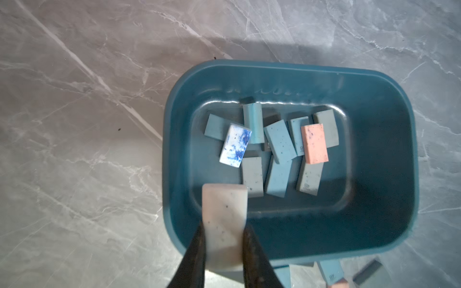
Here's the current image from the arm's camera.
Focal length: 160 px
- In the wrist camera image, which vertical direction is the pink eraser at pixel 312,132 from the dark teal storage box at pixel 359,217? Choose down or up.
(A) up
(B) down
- A
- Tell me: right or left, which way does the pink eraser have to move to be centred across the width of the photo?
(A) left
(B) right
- A
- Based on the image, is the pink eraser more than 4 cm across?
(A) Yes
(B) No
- B
